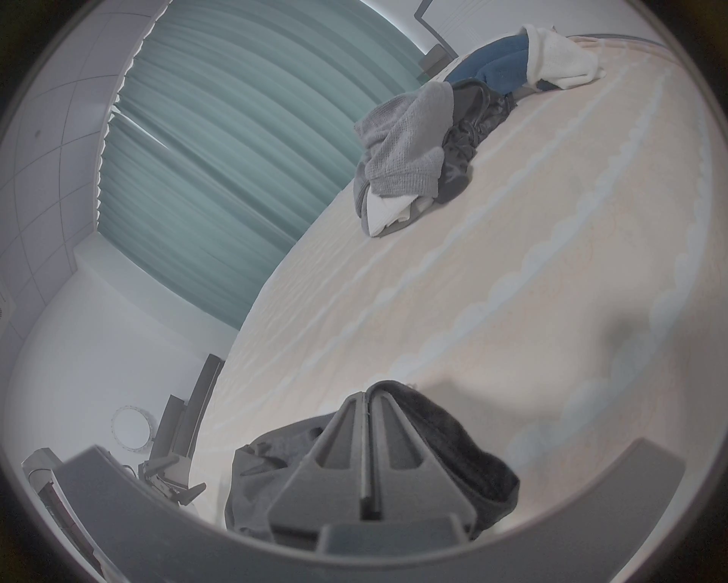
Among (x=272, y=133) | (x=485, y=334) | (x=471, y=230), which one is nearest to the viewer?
(x=485, y=334)

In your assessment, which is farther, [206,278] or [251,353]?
[206,278]

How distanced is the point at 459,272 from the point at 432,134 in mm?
176

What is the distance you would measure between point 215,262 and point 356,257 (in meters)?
2.05

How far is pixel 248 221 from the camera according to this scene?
1469 millimetres

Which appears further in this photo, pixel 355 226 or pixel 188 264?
pixel 188 264

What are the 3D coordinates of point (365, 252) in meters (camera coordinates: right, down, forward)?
(0.003, -0.059, 0.289)

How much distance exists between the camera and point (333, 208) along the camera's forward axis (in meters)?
0.87

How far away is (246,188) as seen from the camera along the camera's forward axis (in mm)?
1291

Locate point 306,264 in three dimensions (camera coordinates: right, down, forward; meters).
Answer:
(-0.176, -0.084, 0.589)

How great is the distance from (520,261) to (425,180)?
0.414 feet

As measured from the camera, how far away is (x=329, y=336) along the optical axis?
0.769ft

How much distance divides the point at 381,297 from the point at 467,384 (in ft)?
0.39

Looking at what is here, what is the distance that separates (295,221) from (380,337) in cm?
158.1

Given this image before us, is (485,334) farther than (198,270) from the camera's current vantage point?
No

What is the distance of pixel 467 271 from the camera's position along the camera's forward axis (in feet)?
0.44

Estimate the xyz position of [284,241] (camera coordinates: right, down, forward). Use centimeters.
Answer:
(-68.2, -44.0, 161.3)

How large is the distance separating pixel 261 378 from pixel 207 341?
238.3cm

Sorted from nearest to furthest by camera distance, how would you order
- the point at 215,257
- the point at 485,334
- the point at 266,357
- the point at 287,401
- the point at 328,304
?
the point at 485,334, the point at 287,401, the point at 328,304, the point at 266,357, the point at 215,257

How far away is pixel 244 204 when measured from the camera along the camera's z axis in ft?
4.51

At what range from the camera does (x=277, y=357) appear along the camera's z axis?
1.115 feet

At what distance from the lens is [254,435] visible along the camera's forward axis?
245 millimetres

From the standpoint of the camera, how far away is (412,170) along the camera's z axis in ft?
0.58
